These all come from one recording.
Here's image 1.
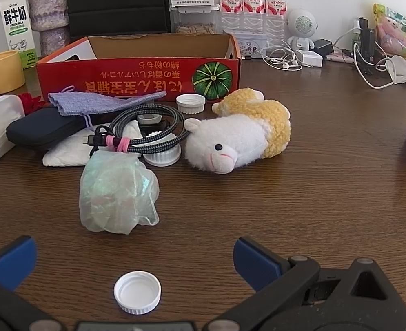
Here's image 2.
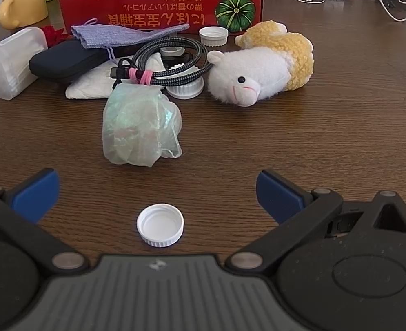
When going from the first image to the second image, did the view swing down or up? down
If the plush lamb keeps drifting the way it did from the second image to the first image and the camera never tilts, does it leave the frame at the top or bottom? bottom
